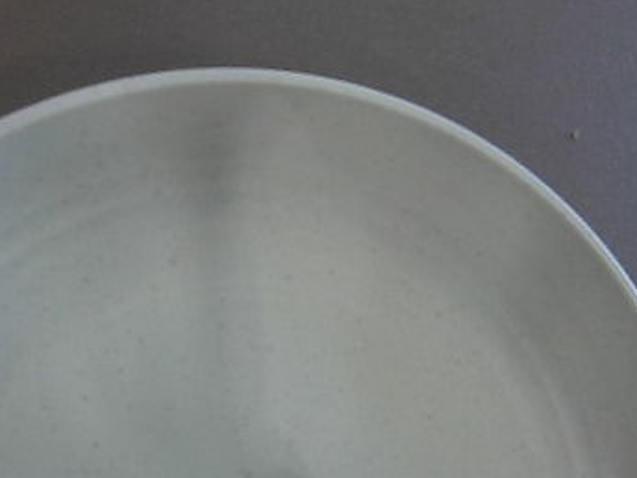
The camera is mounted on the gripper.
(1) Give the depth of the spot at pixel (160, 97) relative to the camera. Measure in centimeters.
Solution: The spot at pixel (160, 97) has a depth from the camera of 16 centimeters.
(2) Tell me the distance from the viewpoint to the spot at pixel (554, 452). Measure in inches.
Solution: The spot at pixel (554, 452) lies at roughly 8 inches from the camera.
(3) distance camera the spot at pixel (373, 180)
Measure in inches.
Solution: The distance from the camera to the spot at pixel (373, 180) is 7 inches.
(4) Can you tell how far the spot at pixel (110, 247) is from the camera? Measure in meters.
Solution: The spot at pixel (110, 247) appears at a camera distance of 0.17 meters.
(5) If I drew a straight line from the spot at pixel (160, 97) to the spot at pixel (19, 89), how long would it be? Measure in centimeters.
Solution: Straight-line distance, the spot at pixel (160, 97) to the spot at pixel (19, 89): 4 centimeters.
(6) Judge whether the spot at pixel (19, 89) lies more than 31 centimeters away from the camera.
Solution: Nope.
